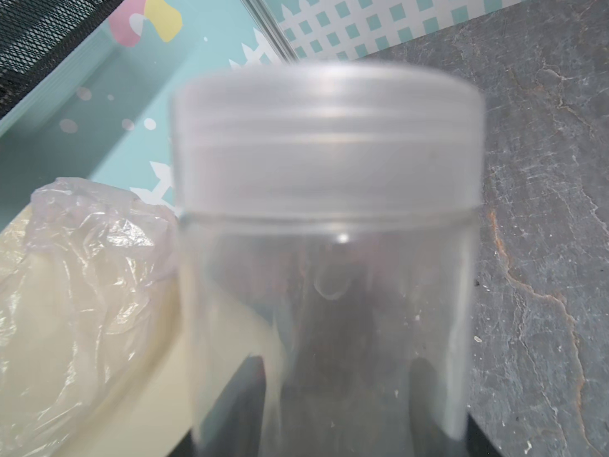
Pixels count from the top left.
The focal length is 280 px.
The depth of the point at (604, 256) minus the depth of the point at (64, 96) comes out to -28.9 cm.
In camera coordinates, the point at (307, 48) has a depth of 76.1 cm.
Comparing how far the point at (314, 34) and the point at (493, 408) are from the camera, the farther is the point at (314, 34).
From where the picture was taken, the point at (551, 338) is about 21.2 cm away.
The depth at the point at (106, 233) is 17.7 cm.
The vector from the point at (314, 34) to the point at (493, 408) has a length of 80.3 cm.
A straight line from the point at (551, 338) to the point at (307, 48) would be 80.6 cm long.
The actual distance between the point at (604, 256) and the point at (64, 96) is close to 74.9 cm.
